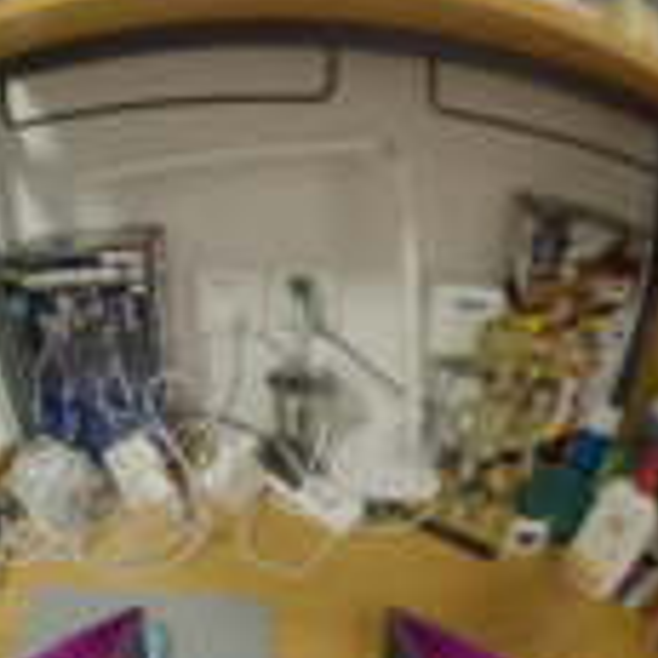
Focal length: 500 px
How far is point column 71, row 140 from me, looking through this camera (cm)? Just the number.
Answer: 50.5
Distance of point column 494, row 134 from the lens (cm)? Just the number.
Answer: 54.1
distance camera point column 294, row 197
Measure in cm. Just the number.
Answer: 56.4
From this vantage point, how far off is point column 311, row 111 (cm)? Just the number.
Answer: 52.0
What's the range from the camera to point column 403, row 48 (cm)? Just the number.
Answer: 37.5
